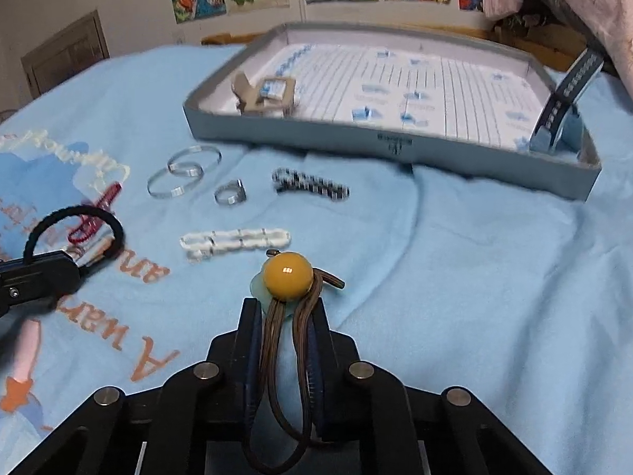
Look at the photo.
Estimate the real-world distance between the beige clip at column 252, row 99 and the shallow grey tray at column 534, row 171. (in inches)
8.6 in.
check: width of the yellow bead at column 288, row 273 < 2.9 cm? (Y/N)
Y.
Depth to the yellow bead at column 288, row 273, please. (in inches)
4.6 in.
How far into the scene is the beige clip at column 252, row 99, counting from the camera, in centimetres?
25.1 cm.
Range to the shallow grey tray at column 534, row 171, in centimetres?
16.4 cm.
